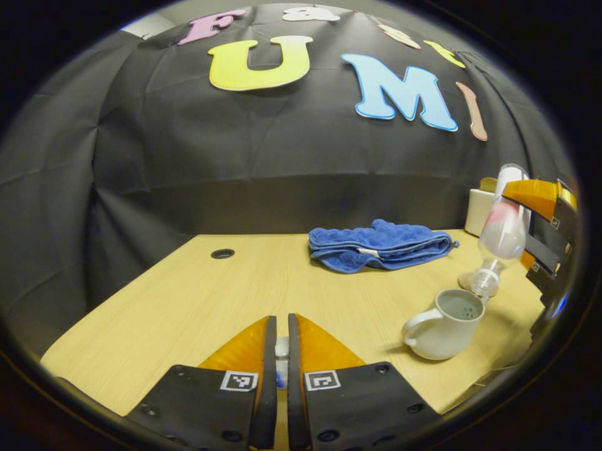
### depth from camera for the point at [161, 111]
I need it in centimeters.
39.2 centimeters or so.

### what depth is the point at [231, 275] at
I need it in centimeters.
33.8 centimeters.

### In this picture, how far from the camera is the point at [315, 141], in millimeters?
About 484 millimeters.

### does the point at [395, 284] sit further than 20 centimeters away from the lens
yes

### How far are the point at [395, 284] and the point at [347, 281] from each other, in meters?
Straight line: 0.086 meters.

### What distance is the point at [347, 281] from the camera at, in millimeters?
The camera is 327 millimeters from the point at [347, 281].

